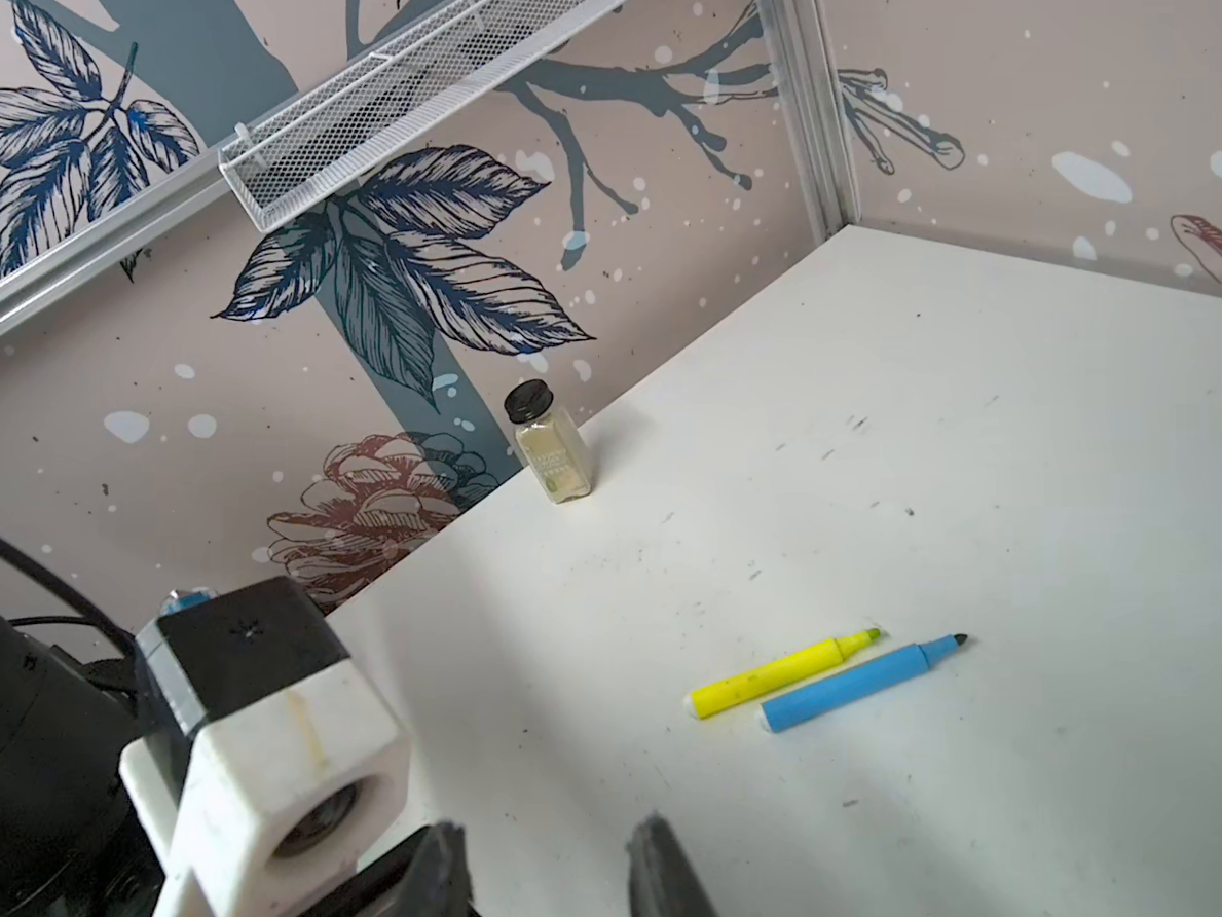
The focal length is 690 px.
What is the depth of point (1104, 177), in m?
0.546
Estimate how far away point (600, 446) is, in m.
0.685
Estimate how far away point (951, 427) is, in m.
0.504
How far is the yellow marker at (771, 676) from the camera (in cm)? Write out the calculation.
True size ≈ 12.4 cm
Opposite edges: (688, 709), (883, 633)
Size in the image = √((883 − 688)² + (709 − 633)²) = 209 px
Distance from the camera = focal length × true size ÷ size in the image = 690 × 12.4 ÷ 209 = 40.9 cm
